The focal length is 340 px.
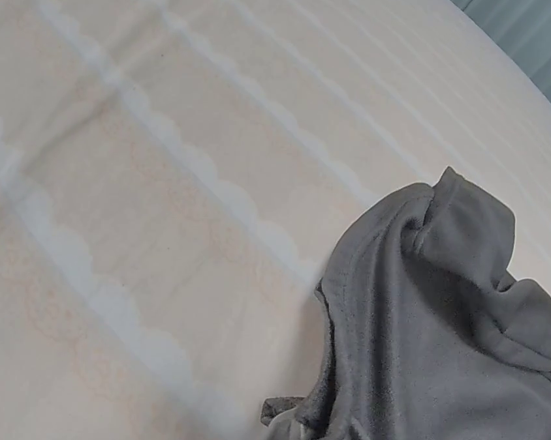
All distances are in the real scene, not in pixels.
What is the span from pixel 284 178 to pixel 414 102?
214 millimetres

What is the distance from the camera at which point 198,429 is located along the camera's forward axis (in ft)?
0.36

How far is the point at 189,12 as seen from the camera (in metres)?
0.25

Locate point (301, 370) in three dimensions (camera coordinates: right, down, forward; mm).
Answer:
(10, 65, 137)

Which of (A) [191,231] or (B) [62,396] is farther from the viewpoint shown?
(A) [191,231]

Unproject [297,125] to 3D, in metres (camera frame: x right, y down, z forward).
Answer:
(0.014, -0.063, 0.223)

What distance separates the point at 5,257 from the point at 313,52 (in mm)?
276

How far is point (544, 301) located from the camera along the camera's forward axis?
188 mm

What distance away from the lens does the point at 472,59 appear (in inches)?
22.62

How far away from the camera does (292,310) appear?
0.15 m

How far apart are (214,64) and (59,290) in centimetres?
17.4

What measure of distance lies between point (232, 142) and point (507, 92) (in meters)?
0.67

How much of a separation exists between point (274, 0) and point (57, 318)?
0.34 m

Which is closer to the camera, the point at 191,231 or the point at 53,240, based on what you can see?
the point at 53,240

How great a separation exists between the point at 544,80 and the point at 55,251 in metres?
1.70

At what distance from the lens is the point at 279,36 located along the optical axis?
280 millimetres

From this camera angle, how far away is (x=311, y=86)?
10.09 inches

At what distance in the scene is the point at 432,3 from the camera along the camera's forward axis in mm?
747

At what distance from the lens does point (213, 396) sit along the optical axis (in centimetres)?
11.9

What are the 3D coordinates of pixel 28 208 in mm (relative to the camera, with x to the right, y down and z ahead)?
(-104, -6, 128)

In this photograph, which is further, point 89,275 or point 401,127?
point 401,127

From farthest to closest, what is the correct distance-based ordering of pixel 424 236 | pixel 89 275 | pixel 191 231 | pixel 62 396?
pixel 424 236, pixel 191 231, pixel 89 275, pixel 62 396

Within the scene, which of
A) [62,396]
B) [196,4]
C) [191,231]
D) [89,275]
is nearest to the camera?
[62,396]
